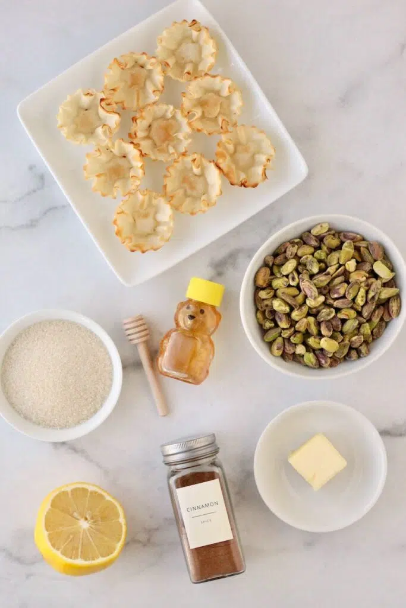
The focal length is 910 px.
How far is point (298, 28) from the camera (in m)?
0.692
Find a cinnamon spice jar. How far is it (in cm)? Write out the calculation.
Pixel: (203, 509)
Edges: (187, 437), (218, 577)
Apparent span = sqrt((218 - 187)**2 + (577 - 437)**2) = 143 px
Actual span ~ 10.4 cm
Depth = focal length * actual span / apparent span = 910 * 10.4 / 143 = 66.2 cm
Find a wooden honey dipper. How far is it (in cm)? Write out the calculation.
Pixel: (141, 342)
Edges: (131, 317), (164, 415)
Apparent span = sqrt((164 - 131)**2 + (415 - 317)**2) = 103 px
Actual span ~ 7.9 cm
Depth = focal length * actual span / apparent span = 910 * 7.9 / 103 = 69.8 cm
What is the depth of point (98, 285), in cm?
70.1
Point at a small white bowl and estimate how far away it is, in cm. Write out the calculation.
Pixel: (336, 490)
Edges: (256, 483), (385, 451)
Apparent span = sqrt((385 - 256)**2 + (483 - 451)**2) = 133 px
Actual span ~ 10.0 cm
Depth = focal length * actual span / apparent span = 910 * 10.0 / 133 = 68.4 cm
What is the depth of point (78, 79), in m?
0.669
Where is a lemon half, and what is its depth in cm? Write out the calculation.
Pixel: (80, 529)
Edges: (74, 575), (85, 484)
Apparent span = sqrt((85 - 74)**2 + (575 - 484)**2) = 92 px
Actual span ~ 6.7 cm
Depth = focal length * actual span / apparent span = 910 * 6.7 / 92 = 66.3 cm
